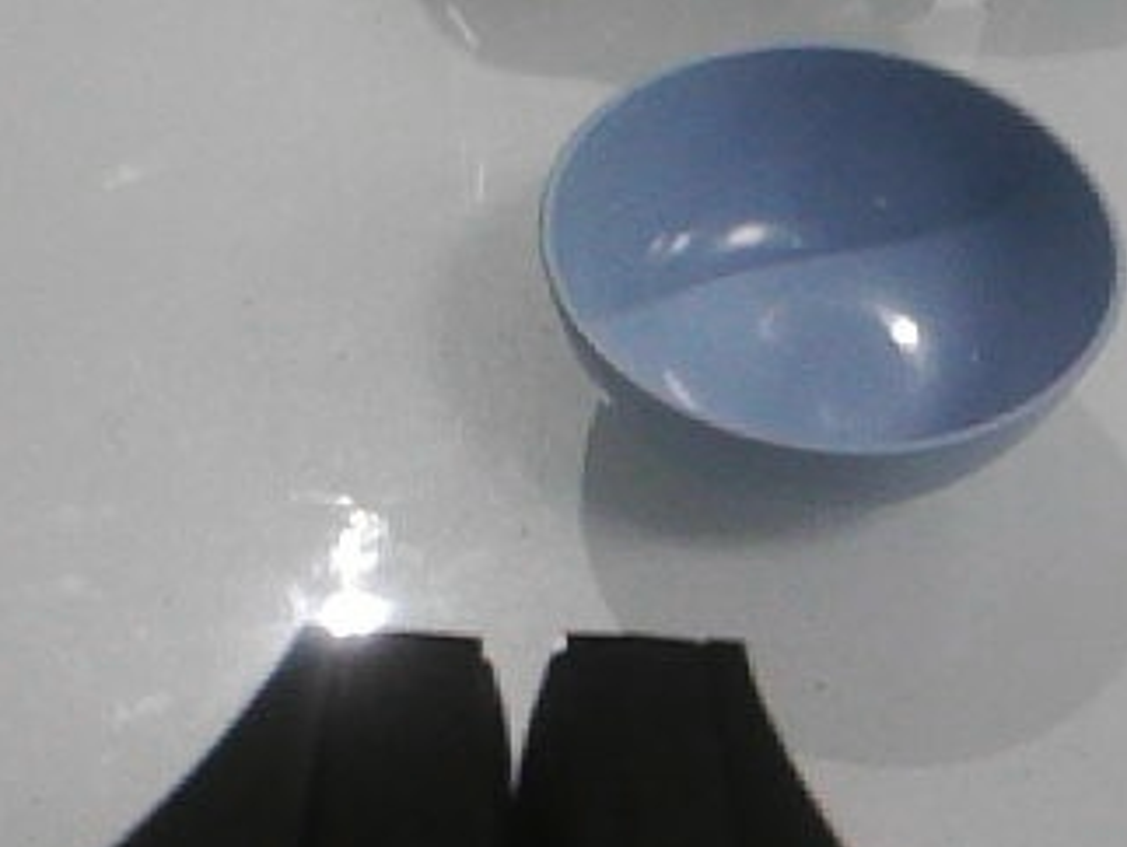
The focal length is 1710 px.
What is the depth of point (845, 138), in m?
0.454
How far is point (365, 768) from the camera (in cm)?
9.8
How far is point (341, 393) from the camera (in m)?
0.446
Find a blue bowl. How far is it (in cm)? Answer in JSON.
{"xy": [827, 253], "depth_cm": 46.1}
